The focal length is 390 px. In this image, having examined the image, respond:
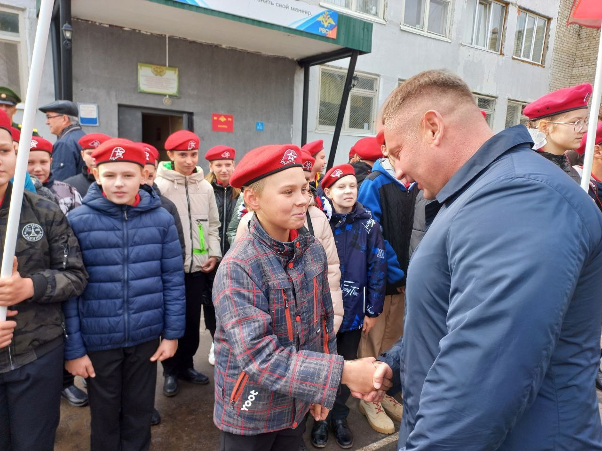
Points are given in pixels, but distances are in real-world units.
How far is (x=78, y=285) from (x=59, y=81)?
5.43 m

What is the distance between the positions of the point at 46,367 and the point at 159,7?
5.71 metres

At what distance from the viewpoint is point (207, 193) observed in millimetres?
3711

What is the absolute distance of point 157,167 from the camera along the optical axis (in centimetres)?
411

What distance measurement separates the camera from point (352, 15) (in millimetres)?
9250

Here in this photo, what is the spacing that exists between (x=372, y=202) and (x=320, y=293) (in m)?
1.60

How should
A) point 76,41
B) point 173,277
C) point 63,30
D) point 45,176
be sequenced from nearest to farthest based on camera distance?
point 173,277, point 45,176, point 63,30, point 76,41

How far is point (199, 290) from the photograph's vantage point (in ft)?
12.0

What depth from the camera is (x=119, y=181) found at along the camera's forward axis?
2.31 m

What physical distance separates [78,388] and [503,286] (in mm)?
3652

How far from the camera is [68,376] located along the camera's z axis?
9.51 feet

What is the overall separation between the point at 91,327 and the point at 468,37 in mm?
12905

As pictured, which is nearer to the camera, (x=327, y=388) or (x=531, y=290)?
(x=531, y=290)

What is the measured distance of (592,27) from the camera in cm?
302

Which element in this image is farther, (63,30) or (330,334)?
(63,30)

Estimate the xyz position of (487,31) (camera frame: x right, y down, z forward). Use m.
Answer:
(5.70, -5.96, 12.07)

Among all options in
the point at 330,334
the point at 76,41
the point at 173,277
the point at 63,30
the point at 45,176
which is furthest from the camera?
the point at 76,41

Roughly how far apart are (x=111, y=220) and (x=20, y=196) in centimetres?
83

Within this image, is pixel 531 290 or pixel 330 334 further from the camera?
pixel 330 334

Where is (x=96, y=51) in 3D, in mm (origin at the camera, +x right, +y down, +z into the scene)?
(-3455, -2946, 6656)

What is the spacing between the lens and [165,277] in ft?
8.34

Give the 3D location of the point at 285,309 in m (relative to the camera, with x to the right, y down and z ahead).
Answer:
(-0.07, 0.35, 1.64)

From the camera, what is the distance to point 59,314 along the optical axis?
208 centimetres
